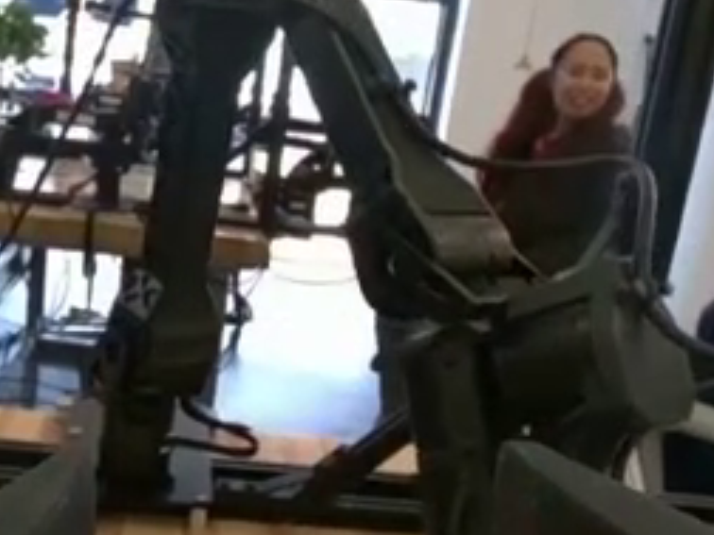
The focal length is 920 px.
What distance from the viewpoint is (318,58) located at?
533 millimetres

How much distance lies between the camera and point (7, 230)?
6.151 ft

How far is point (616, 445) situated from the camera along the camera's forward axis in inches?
16.43

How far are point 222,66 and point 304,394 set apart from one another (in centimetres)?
267.3

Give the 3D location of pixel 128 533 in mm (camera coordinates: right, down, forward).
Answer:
(-171, 199, 658)

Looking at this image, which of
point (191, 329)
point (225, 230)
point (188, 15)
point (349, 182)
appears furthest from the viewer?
point (225, 230)

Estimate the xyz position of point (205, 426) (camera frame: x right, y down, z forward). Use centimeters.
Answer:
(-13.3, 13.8, 78.3)

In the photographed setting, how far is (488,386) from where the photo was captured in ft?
1.484

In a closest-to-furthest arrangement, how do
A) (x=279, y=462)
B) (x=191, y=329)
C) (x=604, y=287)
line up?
(x=604, y=287), (x=191, y=329), (x=279, y=462)

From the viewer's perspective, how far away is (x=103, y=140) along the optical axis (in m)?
1.946

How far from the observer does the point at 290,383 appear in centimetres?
333.3

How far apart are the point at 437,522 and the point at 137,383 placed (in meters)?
0.303

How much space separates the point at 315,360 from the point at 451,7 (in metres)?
1.978

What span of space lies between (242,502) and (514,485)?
643 mm

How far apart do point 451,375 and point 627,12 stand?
4.512m

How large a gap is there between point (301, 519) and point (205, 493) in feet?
0.278

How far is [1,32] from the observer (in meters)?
2.066

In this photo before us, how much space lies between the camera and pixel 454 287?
45.3cm

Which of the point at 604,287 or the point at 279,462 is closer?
the point at 604,287

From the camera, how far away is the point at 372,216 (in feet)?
1.595

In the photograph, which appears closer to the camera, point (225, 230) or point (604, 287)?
point (604, 287)

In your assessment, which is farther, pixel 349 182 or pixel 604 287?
pixel 349 182

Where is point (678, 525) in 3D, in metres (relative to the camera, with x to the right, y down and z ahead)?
(0.028, 0.023, 0.085)
